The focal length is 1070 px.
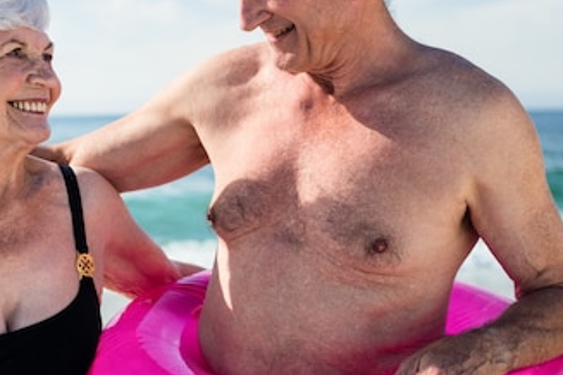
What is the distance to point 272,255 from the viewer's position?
230 centimetres

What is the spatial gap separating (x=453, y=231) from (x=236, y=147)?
0.54 metres

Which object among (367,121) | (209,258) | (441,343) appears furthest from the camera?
(209,258)

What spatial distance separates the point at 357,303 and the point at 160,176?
2.27 ft

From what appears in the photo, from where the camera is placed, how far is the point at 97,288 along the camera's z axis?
2.36m

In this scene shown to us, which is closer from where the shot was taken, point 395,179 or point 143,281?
point 395,179

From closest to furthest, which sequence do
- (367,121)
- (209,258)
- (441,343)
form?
(441,343), (367,121), (209,258)

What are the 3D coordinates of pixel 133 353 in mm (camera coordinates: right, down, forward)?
(-309, 347, 2209)

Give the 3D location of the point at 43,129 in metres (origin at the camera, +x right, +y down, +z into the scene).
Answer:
(-0.50, -0.12, 2.25)

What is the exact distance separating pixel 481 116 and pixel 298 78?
48 cm

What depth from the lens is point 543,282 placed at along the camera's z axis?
221cm

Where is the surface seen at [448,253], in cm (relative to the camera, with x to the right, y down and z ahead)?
(35, 14, 225)

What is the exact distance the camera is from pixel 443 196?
2.18 meters

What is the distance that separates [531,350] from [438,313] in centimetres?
28

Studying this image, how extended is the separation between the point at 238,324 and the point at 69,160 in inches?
28.0

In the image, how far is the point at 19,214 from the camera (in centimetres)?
227

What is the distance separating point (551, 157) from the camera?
19868 millimetres

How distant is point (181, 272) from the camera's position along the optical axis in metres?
2.85

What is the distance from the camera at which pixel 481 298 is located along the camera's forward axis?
2.76 metres

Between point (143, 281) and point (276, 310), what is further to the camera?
point (143, 281)

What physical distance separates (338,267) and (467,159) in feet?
1.12

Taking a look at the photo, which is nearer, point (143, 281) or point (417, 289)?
point (417, 289)

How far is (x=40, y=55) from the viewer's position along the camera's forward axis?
2.25 m
